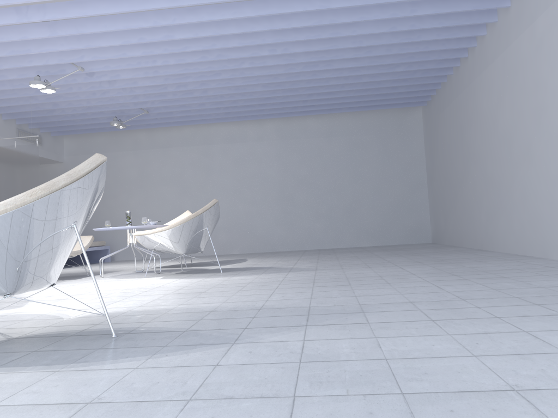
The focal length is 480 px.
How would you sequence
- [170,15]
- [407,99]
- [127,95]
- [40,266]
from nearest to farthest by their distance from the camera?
[40,266] → [170,15] → [127,95] → [407,99]

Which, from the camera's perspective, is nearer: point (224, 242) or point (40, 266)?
point (40, 266)

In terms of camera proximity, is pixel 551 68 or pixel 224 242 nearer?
pixel 551 68

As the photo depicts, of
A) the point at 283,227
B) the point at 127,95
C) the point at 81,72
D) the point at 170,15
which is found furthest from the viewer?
the point at 283,227

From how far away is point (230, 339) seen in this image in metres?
1.78

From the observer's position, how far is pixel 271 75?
22.0ft

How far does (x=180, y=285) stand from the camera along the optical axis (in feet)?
12.8

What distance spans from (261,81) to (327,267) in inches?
123

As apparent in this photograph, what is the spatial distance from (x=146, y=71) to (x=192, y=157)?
131 inches

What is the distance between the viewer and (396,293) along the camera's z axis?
2703 mm

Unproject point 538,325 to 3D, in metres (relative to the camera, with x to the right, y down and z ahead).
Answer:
(0.92, 0.41, 1.71)

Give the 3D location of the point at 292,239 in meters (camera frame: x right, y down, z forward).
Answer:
(0.25, 0.58, 9.14)

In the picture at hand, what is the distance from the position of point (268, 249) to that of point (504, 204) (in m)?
4.82

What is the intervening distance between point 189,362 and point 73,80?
5708 mm

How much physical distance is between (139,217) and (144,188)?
0.58m

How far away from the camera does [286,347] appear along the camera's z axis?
1.62m

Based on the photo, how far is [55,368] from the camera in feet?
5.01

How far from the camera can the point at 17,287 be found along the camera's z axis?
183 centimetres

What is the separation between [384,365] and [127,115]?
7.49 meters

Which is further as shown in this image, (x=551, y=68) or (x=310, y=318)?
(x=551, y=68)

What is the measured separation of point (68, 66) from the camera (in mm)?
5874

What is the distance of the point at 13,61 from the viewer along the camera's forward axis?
5568mm

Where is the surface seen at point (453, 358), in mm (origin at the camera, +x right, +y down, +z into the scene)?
(492, 424, 1364)
